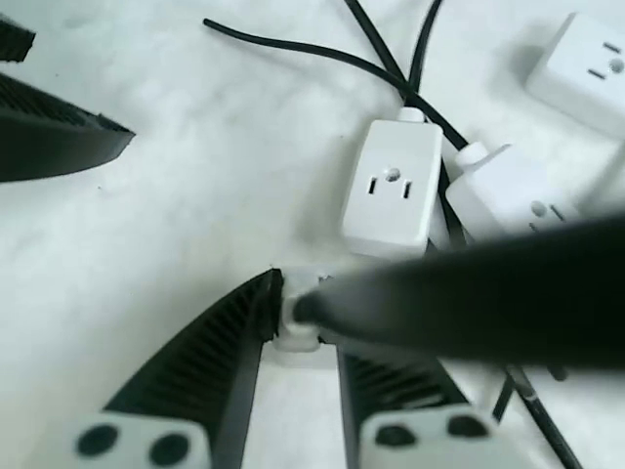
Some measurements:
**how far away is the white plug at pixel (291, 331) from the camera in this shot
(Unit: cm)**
Around 13 centimetres.

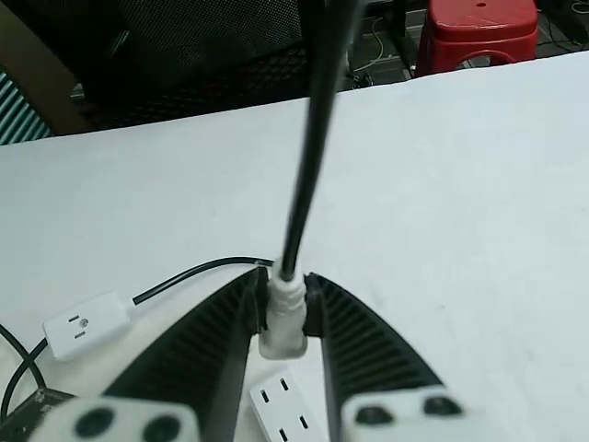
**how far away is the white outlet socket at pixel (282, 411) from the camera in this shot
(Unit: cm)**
Around 23 centimetres.

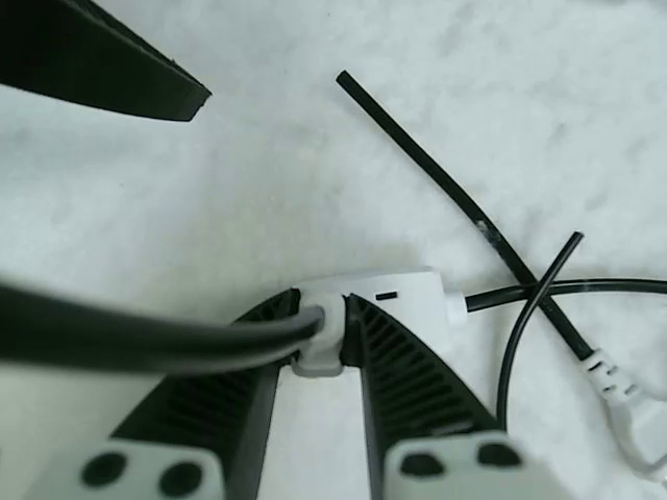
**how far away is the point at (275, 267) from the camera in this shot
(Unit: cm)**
Around 17 centimetres.

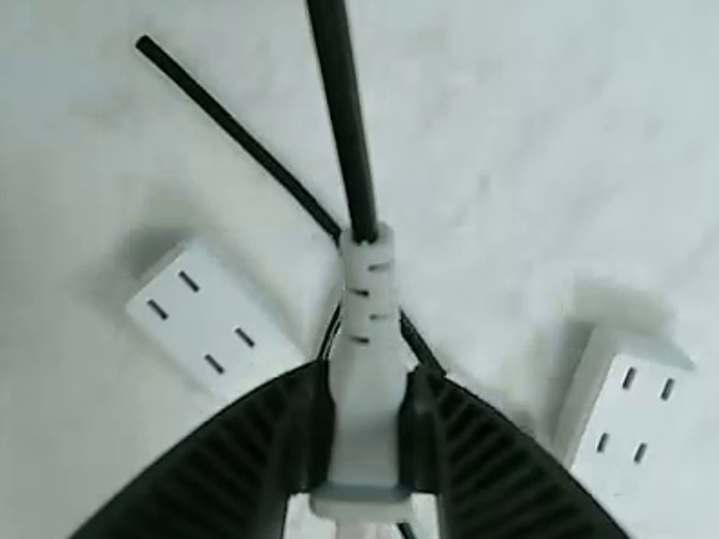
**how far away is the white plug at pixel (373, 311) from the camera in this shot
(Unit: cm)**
Around 12 centimetres.

